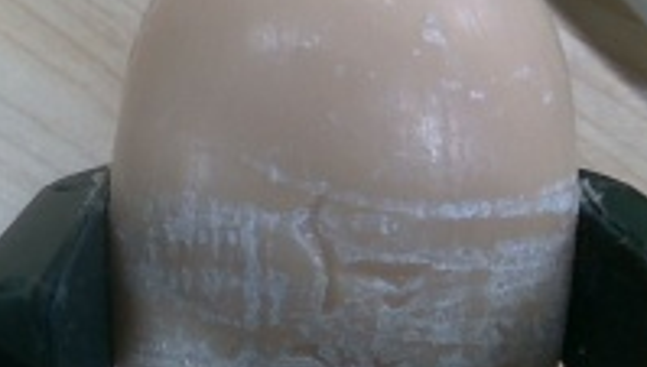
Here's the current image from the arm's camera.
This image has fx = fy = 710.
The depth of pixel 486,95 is 7.5 centimeters.
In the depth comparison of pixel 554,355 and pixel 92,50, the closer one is pixel 554,355.
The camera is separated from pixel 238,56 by 7.4 centimeters.
